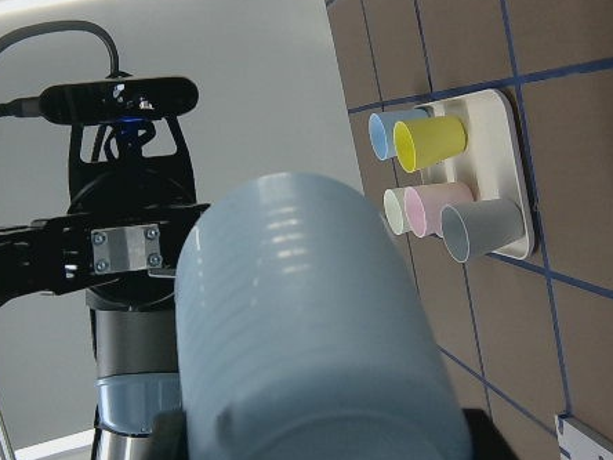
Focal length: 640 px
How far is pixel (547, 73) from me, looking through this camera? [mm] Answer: 704 mm
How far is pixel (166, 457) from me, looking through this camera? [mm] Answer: 131 mm
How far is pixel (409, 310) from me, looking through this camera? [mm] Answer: 140 mm
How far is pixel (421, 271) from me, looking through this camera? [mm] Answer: 1236 mm
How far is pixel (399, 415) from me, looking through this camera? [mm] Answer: 116 mm
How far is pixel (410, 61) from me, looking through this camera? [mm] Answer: 1040 mm
